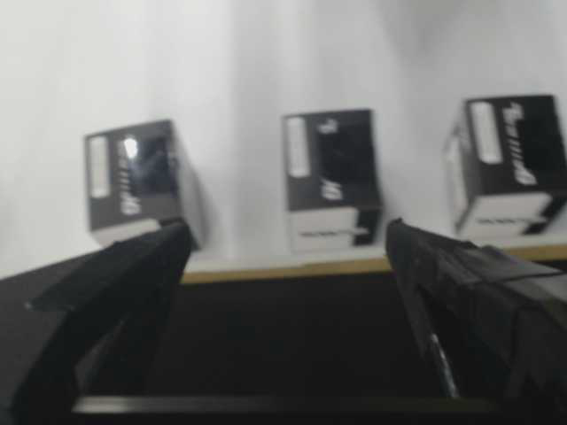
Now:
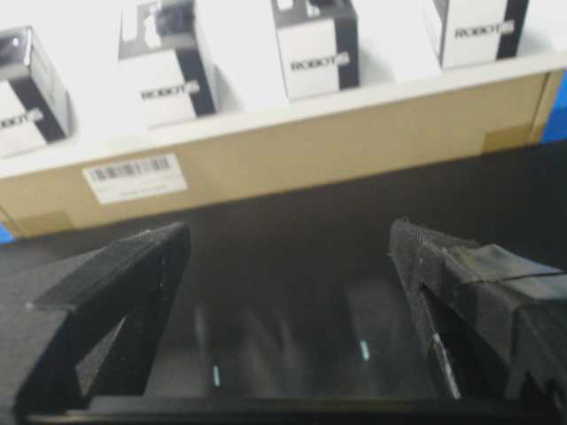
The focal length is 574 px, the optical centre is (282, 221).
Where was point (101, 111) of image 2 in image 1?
[238, 214]
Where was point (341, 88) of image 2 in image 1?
[520, 236]
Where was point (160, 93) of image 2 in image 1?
[323, 234]
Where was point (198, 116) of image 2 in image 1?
[353, 247]
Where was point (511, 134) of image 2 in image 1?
out of view
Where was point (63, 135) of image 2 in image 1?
[199, 248]
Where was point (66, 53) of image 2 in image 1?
[190, 114]
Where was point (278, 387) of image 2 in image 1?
out of view
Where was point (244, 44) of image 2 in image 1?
[404, 142]
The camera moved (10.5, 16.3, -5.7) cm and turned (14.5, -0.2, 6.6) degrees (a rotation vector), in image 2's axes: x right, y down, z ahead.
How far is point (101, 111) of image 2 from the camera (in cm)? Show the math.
Match in image 1: (238, 214)
Lens distortion: small
With the camera's turn undone = (238, 214) rotated by (-14.5, 0.2, -6.6) degrees = (247, 367)
Disparity in y = 367 - 111 = 256 px
Pixels from centre = 367 - 221 = 146 px
Depth = (focal length * move down - pixels from centre * move ahead) / disparity = (574 * 16.3 - 146 * (-5.7)) / 256 = (9356.2 - (-832.2)) / 256 = 10188.4 / 256 = 39.8 cm
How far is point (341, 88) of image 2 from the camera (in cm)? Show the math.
Match in image 1: (520, 236)
Lens distortion: small
With the camera's turn undone = (520, 236) rotated by (-14.5, 0.2, -6.6) degrees = (539, 356)
Disparity in y = 356 - 88 = 268 px
Pixels from centre = 356 - 221 = 135 px
Depth = (focal length * move down - pixels from centre * move ahead) / disparity = (574 * 16.3 - 135 * (-5.7)) / 268 = (9356.2 - (-769.5)) / 268 = 10125.7 / 268 = 37.8 cm
